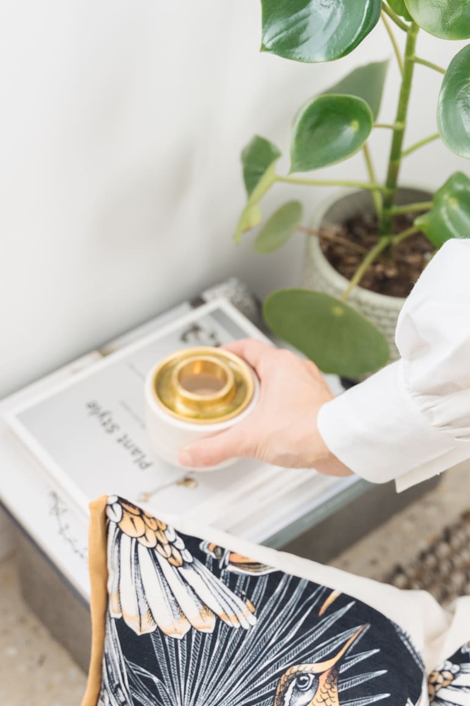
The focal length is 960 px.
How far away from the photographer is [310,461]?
0.94 m

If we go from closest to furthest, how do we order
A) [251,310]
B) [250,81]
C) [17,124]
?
[17,124]
[250,81]
[251,310]

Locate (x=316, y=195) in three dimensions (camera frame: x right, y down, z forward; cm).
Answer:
(12, -22, 134)

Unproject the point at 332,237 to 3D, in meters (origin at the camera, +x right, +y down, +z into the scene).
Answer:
(0.12, -0.15, 1.19)

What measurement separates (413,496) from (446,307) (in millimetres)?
695

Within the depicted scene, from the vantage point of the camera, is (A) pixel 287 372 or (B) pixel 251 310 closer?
(A) pixel 287 372

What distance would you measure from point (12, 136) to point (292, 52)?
0.28 meters

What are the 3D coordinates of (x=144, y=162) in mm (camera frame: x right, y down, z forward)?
(-101, -213, 1066)

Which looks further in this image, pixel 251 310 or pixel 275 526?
pixel 251 310

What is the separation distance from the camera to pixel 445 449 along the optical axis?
33.8 inches

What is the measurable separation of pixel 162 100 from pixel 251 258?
372 millimetres

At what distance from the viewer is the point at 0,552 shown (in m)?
1.38

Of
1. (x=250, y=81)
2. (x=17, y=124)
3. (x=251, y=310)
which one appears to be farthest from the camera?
(x=251, y=310)

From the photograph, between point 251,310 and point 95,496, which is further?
point 251,310

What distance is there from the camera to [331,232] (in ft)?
4.16

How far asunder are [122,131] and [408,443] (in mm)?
447

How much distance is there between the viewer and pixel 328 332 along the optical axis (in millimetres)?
1094

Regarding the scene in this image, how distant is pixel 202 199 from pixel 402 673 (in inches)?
24.2

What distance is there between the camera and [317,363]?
1.12 metres

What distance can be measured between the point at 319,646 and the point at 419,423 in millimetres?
214

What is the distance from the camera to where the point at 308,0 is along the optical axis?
85 centimetres

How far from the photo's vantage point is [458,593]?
133cm

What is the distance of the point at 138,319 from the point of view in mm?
1275
